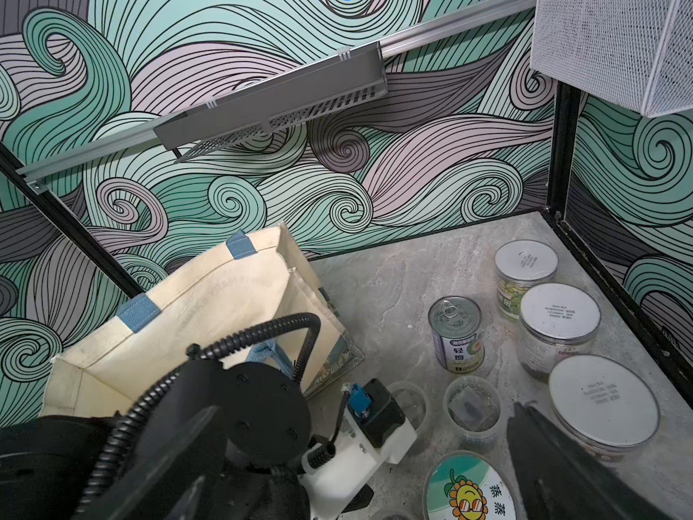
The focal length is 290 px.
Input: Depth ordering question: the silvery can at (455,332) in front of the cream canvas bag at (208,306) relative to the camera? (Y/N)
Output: Y.
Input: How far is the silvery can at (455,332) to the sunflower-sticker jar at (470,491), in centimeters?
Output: 17.0 centimeters.
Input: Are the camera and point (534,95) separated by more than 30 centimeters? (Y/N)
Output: Y.
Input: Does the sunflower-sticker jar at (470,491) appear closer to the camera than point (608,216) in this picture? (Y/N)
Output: Y.
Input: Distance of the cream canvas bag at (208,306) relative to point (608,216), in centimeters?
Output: 69.9 centimeters.
